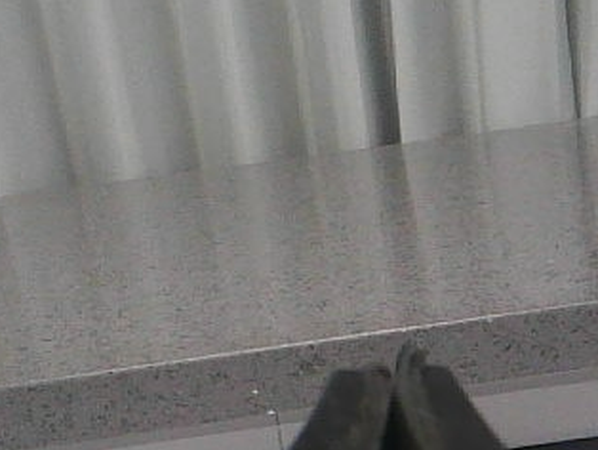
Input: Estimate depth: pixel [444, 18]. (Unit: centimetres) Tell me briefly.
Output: The depth of pixel [444, 18] is 110.7cm.
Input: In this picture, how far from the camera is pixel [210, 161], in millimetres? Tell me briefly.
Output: Measured from the camera, pixel [210, 161] is 1168mm away.
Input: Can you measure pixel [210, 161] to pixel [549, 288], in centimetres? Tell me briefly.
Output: The actual distance between pixel [210, 161] and pixel [549, 288] is close to 68.5cm.
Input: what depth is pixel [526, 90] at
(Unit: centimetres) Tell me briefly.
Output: The distance from the camera to pixel [526, 90] is 110.2cm.
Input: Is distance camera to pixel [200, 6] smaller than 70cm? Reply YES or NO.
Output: NO
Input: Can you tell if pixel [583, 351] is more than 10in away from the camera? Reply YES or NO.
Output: YES
